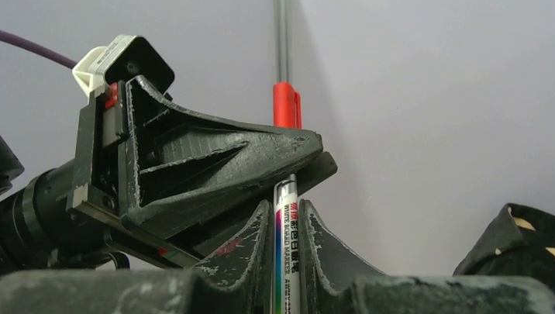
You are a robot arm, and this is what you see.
Operator: Is the spot at (173, 199) set back farther from the camera than the spot at (122, 141)? True or false?
Robot: false
Operator: Range to the spot at (425, 220), in m?
Robot: 0.725
Operator: depth check: the spot at (260, 197) vs the spot at (349, 174), which is farther
Robot: spot at (349, 174)
Operator: From the camera, how far is the spot at (444, 98), in m?
Robot: 0.662
Operator: Tell me the distance from the viewpoint to the spot at (408, 220). Answer in m.
Robot: 0.757
Operator: Let me check the distance from the spot at (425, 220) to the spot at (444, 98). Answer in m.
Robot: 0.270
